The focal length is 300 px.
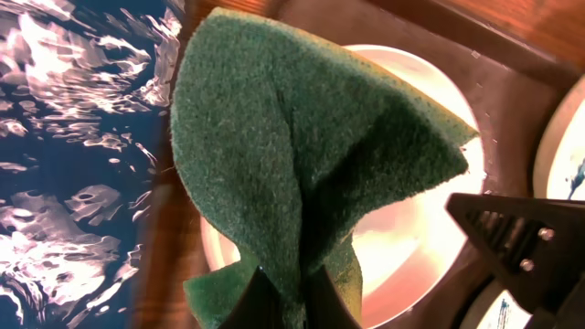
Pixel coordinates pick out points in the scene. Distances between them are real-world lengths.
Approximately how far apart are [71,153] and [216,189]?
125 mm

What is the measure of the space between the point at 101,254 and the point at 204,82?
0.15 metres

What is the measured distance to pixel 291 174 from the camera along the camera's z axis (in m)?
0.08

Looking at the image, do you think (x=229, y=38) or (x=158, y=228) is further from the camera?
(x=158, y=228)

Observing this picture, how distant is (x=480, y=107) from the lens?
22.5 cm

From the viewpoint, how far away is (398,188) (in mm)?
79

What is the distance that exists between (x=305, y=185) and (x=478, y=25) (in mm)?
204

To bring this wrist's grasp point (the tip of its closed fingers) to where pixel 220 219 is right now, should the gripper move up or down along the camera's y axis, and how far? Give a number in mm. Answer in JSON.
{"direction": "up", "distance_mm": 18}

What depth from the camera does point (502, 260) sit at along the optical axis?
188 millimetres

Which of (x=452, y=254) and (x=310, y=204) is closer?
(x=310, y=204)

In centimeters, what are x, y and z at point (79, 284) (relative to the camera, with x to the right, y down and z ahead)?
(-13.0, 7.2, 17.7)

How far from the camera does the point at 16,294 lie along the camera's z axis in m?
0.17

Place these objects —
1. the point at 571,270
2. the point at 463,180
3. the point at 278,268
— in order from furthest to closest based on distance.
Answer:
the point at 463,180 → the point at 571,270 → the point at 278,268

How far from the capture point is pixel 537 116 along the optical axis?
243 millimetres

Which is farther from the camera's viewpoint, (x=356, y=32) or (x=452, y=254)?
(x=452, y=254)

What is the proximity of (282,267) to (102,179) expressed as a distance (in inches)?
5.57

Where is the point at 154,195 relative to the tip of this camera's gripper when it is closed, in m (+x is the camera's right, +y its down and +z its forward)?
(-0.082, -0.016, 0.081)

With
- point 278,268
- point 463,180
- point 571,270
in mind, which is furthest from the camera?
point 463,180

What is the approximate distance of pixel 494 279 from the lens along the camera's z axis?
269 millimetres

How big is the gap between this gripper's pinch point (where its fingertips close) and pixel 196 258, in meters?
0.12

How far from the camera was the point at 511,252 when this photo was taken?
0.18 metres

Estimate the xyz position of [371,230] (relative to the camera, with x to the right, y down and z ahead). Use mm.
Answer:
(58, 50, 224)

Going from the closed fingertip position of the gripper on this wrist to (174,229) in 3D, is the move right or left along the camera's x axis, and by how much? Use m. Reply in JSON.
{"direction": "left", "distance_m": 0.074}

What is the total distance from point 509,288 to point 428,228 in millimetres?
66

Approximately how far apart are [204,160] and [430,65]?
0.557 feet

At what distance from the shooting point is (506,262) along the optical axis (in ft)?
0.61

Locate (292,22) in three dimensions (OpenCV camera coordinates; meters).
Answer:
(-0.001, -0.085, 0.176)
